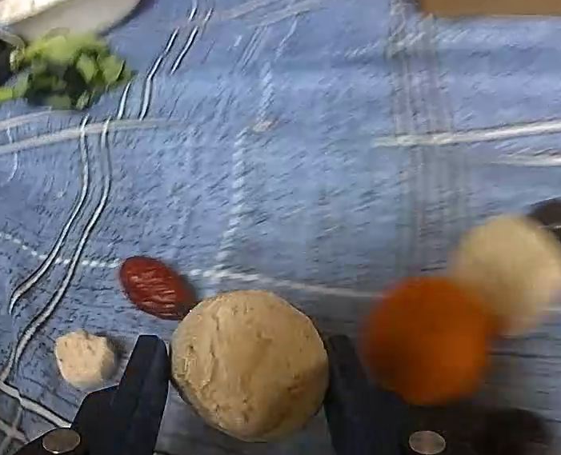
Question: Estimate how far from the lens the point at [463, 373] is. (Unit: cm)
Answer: 11.7 cm

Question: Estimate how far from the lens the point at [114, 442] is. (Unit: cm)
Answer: 7.4 cm

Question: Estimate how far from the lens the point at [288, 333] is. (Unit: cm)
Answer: 10.4 cm

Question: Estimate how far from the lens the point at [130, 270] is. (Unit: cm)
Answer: 17.1 cm

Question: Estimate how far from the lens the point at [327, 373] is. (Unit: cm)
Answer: 10.3 cm

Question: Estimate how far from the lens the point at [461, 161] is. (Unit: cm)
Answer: 18.6 cm

